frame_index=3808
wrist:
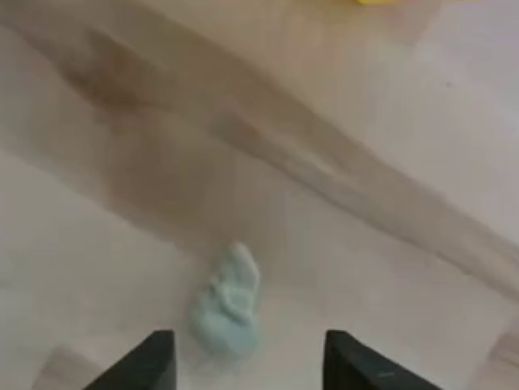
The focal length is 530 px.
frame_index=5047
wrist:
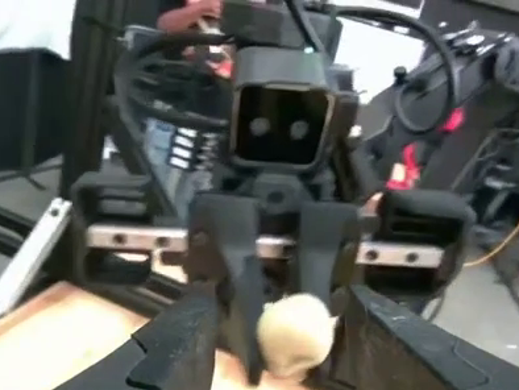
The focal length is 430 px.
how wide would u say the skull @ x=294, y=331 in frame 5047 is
2.6 cm
